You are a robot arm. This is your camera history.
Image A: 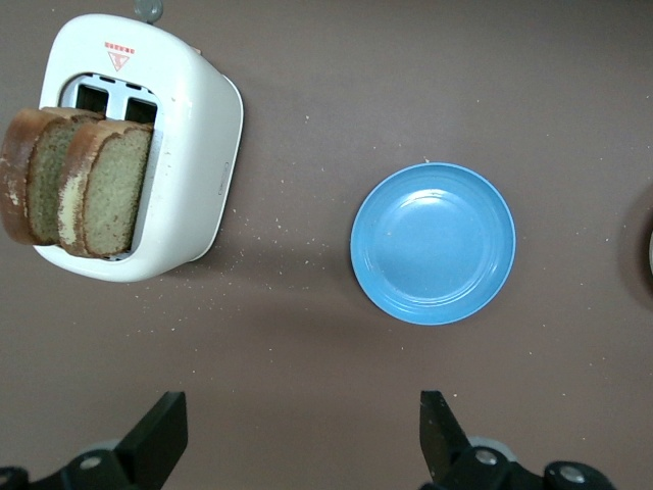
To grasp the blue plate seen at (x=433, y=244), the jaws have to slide right.
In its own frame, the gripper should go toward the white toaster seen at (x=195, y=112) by 10.3 cm to the left and 16.2 cm up.
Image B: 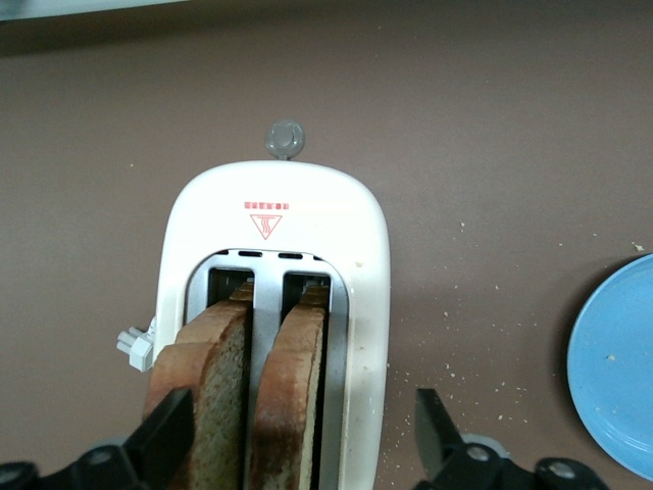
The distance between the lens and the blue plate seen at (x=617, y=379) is 34.0 cm.
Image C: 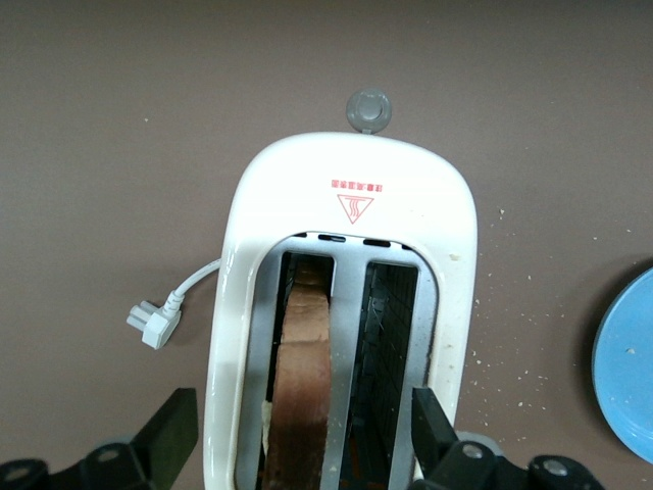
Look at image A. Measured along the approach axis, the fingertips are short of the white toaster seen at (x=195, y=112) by 18.0 cm.
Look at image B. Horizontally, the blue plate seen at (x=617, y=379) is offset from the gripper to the right.
